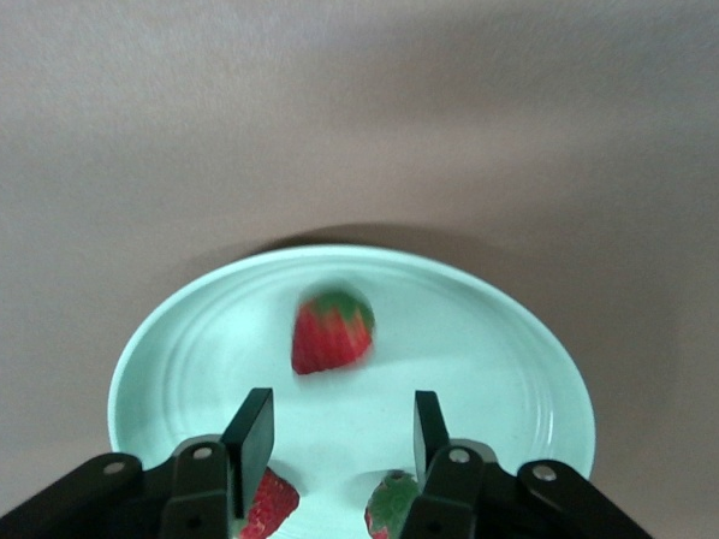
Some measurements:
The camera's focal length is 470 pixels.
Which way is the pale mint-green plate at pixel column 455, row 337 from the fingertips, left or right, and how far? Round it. right 0.04 metres
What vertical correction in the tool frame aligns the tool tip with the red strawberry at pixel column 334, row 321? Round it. up 0.03 metres
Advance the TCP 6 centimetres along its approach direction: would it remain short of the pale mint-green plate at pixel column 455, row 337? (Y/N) N
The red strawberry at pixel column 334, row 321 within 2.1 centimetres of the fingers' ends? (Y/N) N
